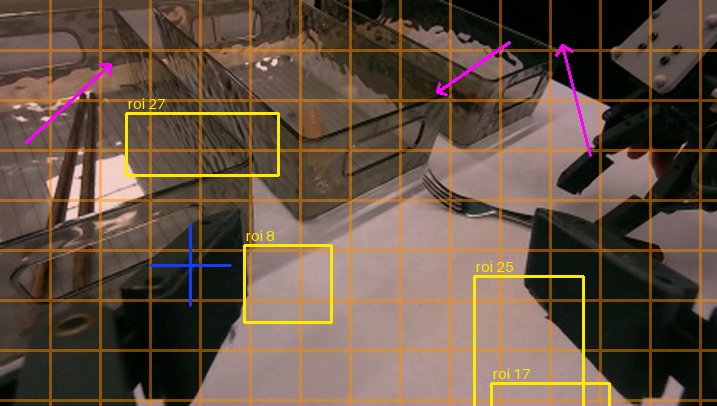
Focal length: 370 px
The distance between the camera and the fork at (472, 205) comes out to 31.5 centimetres.
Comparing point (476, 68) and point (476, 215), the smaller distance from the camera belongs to point (476, 215).
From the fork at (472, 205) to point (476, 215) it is 1.1 centimetres.
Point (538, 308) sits 25.2 centimetres from the camera.
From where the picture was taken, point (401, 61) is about 33.4 centimetres away.
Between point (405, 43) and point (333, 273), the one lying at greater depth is point (405, 43).
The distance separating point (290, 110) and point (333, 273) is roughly 20.5 centimetres.
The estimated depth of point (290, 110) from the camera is 38.5 centimetres.
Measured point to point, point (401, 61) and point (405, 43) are 5.5 centimetres apart.
